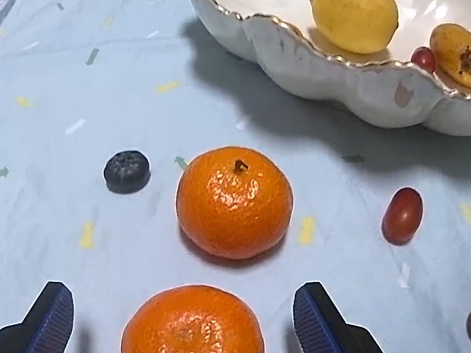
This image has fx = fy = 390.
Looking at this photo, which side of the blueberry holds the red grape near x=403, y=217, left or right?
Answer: Right
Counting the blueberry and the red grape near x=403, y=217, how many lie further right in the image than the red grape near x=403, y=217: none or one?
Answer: None
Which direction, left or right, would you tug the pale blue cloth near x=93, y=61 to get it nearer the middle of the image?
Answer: Right
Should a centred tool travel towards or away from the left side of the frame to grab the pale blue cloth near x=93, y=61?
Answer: Towards
